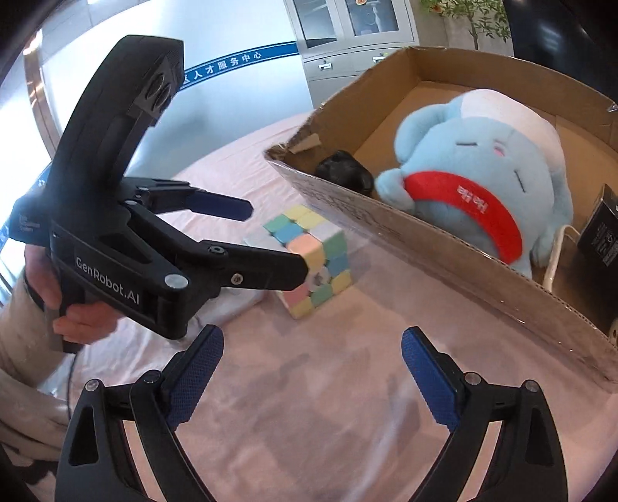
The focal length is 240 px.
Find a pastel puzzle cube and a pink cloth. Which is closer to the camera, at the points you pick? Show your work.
Pastel puzzle cube: pixel (299, 231), depth ≈ 16.2 cm
Pink cloth: pixel (312, 408), depth ≈ 12.3 cm
Comparison: 12.3 < 16.2
Answer: pink cloth
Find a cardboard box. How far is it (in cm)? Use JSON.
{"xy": [359, 121], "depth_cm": 26.3}
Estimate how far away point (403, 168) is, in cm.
15.1
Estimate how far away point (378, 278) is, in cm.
18.1
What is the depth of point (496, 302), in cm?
11.8
